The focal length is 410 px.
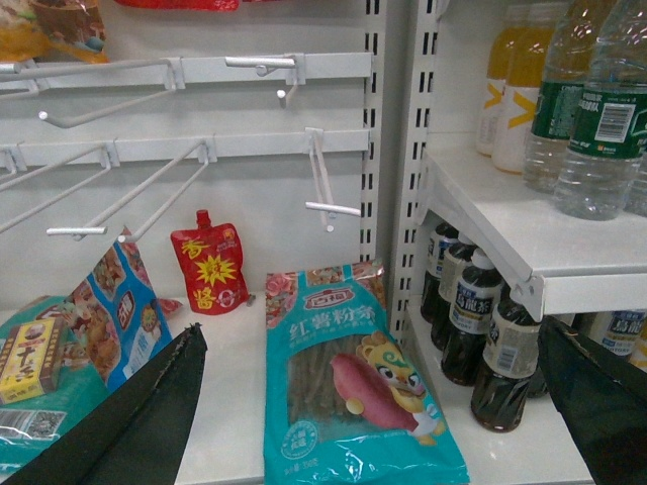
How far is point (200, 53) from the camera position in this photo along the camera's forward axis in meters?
0.52

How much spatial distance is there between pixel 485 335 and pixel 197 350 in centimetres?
50.9

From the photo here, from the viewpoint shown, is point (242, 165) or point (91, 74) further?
point (242, 165)

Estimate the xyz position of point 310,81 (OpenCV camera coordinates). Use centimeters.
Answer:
(-2.8, -23.6, 55.3)

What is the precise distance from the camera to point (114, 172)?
0.58 metres

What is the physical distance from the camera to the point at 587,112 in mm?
356

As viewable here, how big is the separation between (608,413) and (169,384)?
0.282ft

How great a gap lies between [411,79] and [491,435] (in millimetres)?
492

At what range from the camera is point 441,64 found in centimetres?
56.3

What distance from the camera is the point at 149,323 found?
44.3 cm

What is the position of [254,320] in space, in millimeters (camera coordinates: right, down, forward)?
(-123, 106, 651)

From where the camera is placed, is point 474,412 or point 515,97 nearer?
point 515,97

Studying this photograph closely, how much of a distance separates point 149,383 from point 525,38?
524 mm

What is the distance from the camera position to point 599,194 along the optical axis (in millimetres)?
376

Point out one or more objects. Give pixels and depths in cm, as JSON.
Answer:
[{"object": "dark red-labelled cola bottles", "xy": [500, 358], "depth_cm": 47.1}, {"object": "teal snack bag", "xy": [349, 379], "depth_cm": 47.4}]

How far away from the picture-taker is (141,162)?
57.9 cm

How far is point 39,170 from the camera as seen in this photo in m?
0.52

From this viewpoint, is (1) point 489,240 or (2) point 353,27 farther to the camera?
(2) point 353,27
